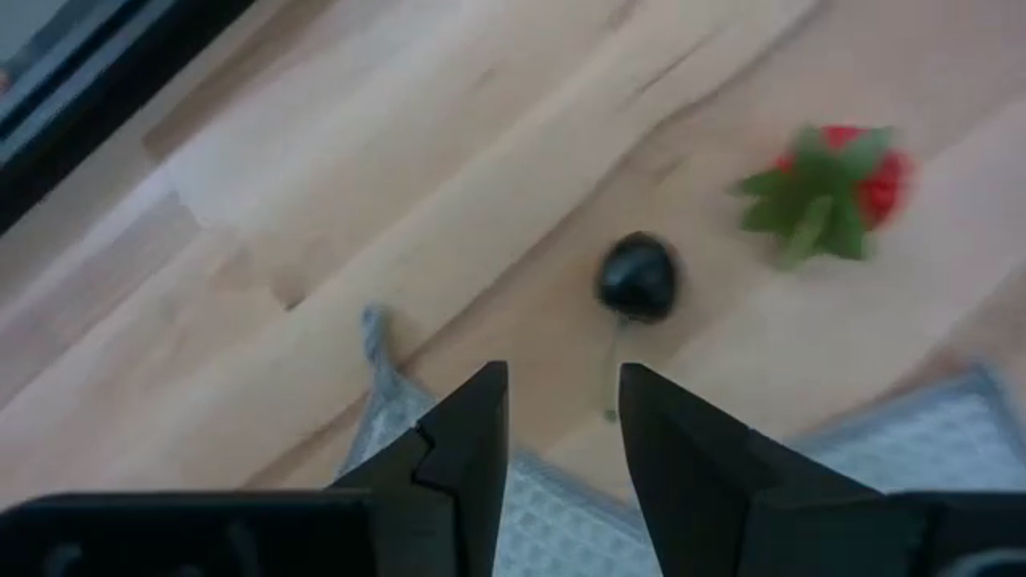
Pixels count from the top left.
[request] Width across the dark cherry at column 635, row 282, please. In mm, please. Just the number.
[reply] 22
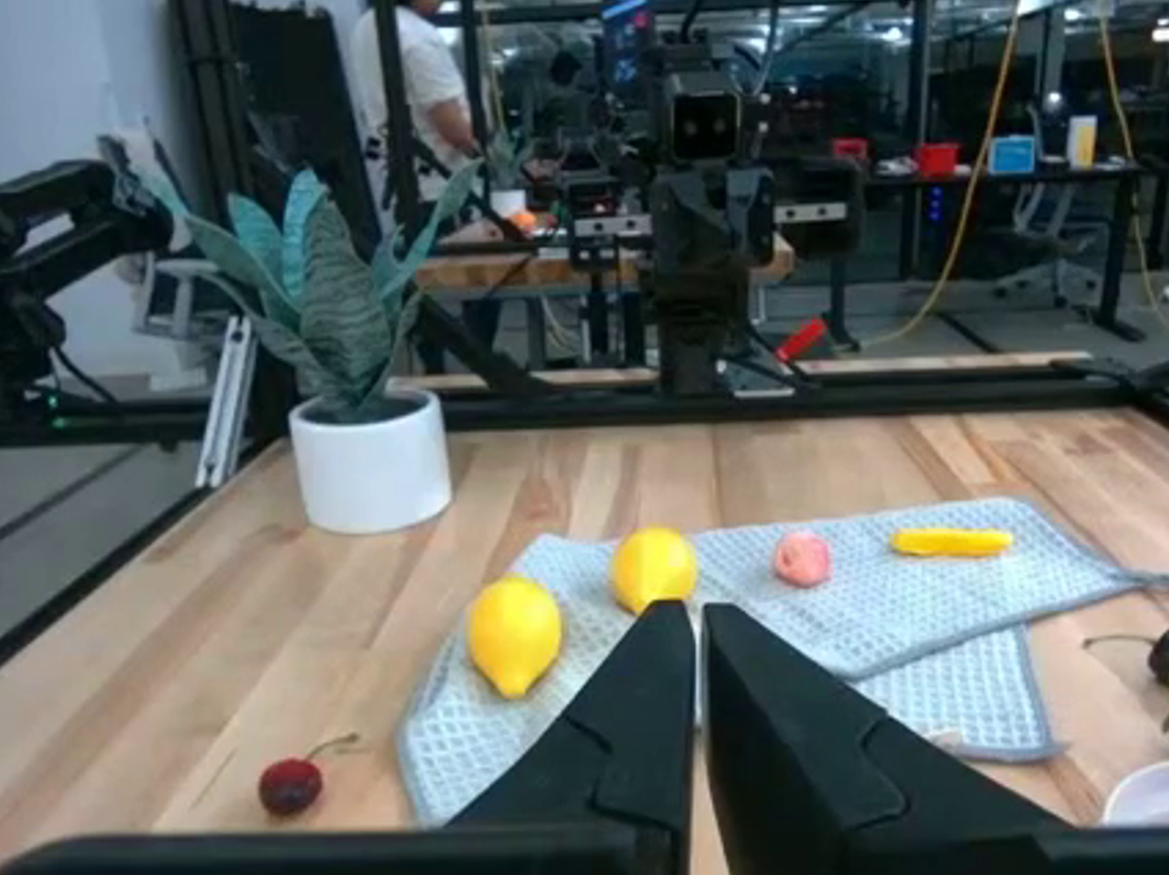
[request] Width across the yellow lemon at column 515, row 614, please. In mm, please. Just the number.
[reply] 44
